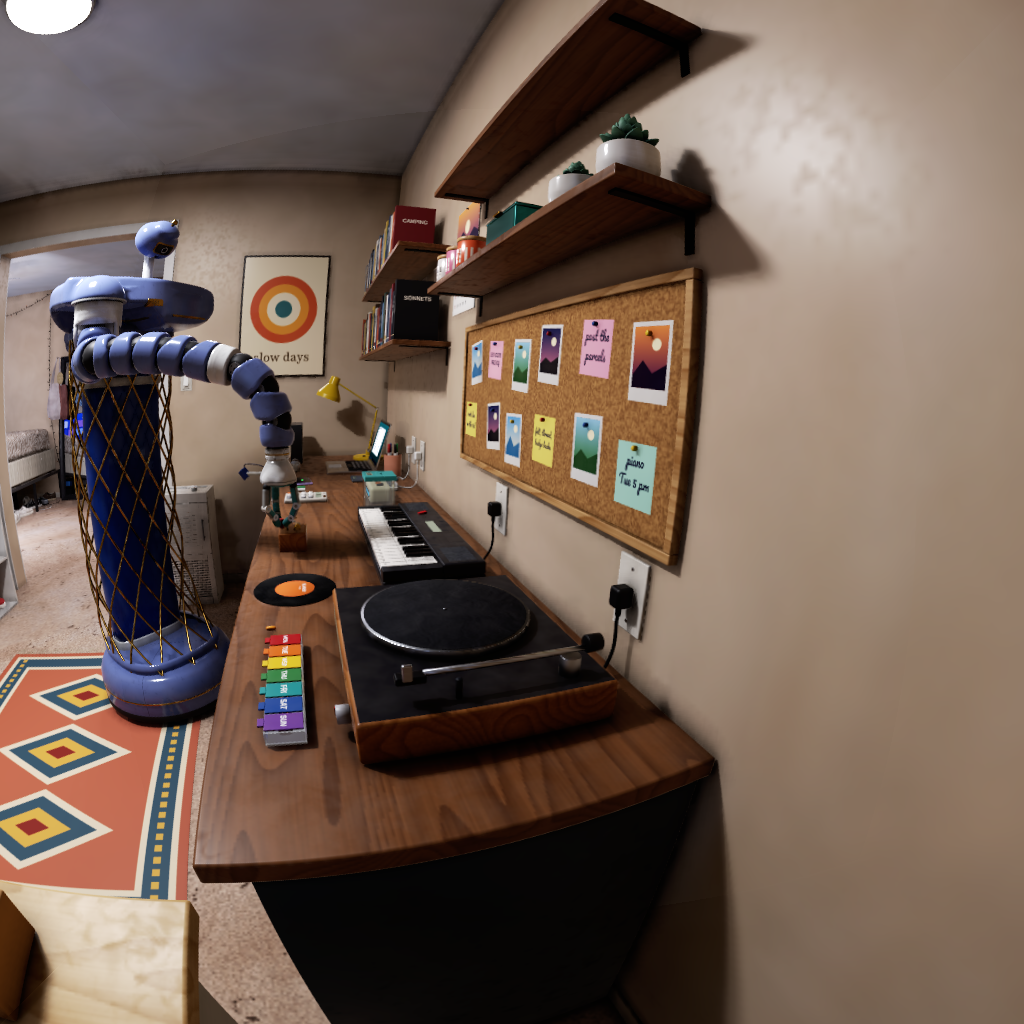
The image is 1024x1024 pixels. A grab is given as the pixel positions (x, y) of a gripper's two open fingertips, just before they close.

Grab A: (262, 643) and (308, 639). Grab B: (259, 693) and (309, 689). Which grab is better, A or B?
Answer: B

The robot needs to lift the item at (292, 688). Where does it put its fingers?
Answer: [[256, 688], [310, 685]]

